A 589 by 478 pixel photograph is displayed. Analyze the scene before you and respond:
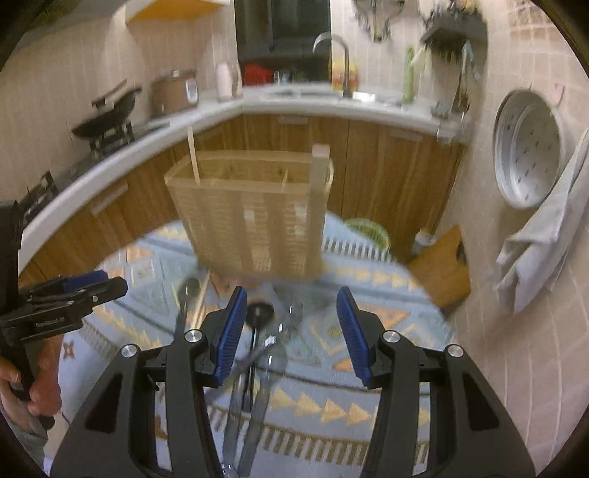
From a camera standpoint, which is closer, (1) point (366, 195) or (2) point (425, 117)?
(2) point (425, 117)

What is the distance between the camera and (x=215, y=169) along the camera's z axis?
277 mm

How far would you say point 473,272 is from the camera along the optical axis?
54.9 cm

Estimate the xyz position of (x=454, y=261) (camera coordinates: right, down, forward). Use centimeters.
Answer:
(57.5, 7.9, 65.9)

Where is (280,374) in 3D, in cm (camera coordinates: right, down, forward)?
(-1.4, 14.9, 21.8)

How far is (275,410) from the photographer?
7.39 inches

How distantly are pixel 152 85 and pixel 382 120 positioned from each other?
1187mm

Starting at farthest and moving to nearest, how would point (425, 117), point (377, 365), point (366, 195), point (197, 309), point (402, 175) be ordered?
point (366, 195), point (402, 175), point (425, 117), point (197, 309), point (377, 365)

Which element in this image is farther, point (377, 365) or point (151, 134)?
point (151, 134)

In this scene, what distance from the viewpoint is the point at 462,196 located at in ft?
2.375

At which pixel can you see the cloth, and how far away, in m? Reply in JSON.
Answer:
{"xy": [368, 294], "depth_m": 0.293}

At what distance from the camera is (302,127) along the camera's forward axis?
3.073 ft

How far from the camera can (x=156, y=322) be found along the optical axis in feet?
0.837

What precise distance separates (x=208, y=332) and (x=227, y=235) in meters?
0.197

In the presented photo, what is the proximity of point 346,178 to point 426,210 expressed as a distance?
43.2 centimetres

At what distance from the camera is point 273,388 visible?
20.6cm

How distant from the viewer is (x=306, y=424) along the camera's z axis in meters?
0.175

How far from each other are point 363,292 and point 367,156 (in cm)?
80.6
